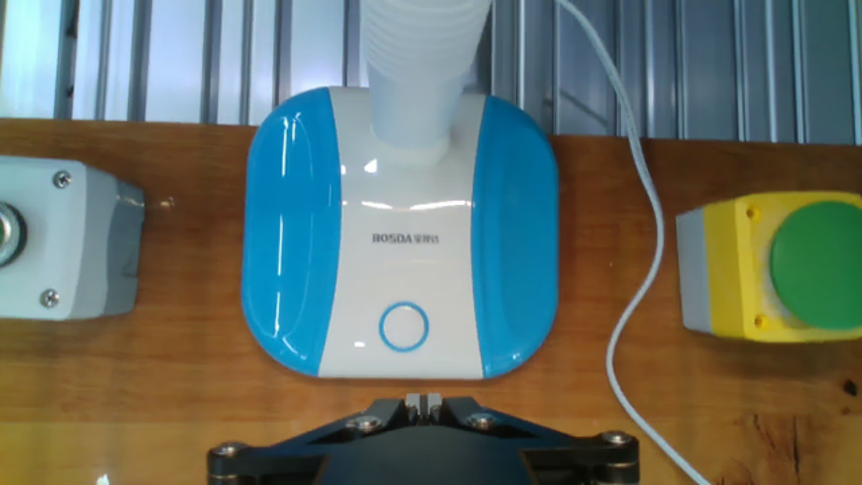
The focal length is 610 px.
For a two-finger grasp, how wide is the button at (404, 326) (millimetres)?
25 millimetres
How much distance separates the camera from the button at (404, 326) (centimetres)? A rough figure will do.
31 centimetres
